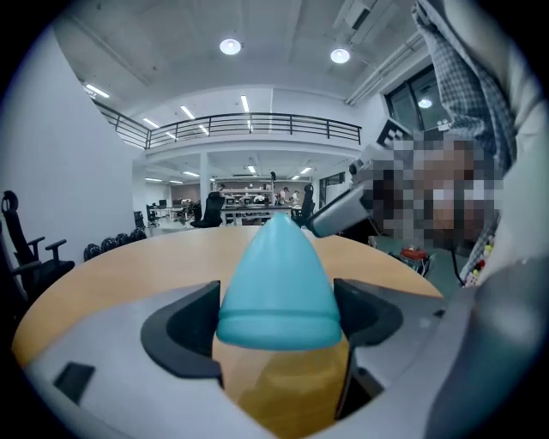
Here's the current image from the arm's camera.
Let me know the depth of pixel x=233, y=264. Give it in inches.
Approximately 12.3 inches.
